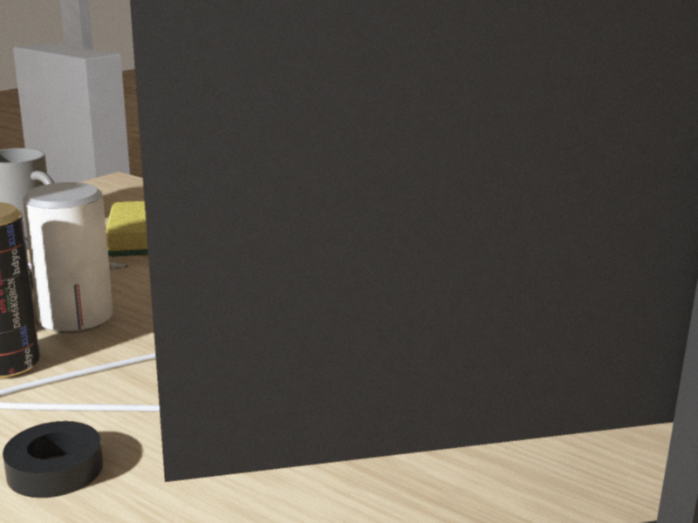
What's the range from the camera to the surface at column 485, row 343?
The depth is 372 mm.
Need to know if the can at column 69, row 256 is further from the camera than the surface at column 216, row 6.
yes
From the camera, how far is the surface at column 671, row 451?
I'd estimate 411 mm.
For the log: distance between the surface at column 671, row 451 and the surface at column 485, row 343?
That's roughly 112 mm.
